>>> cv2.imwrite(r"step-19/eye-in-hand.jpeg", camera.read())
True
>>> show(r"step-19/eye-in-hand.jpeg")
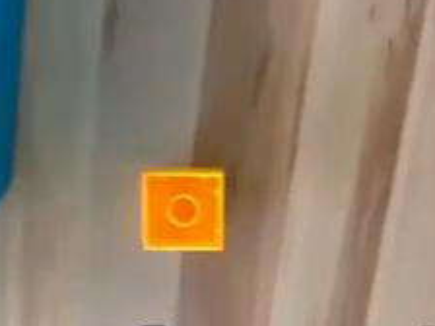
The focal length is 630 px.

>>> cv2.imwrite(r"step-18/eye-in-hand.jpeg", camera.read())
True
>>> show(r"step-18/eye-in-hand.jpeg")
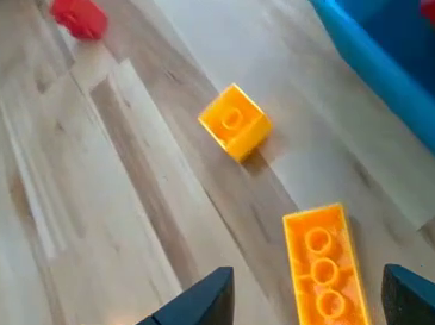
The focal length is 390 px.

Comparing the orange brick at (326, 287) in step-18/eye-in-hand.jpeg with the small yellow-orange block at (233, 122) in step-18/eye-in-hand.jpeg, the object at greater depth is the small yellow-orange block.
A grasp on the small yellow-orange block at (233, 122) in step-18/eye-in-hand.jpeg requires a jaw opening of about 40 mm.
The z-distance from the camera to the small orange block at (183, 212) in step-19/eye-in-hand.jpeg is 260 mm.
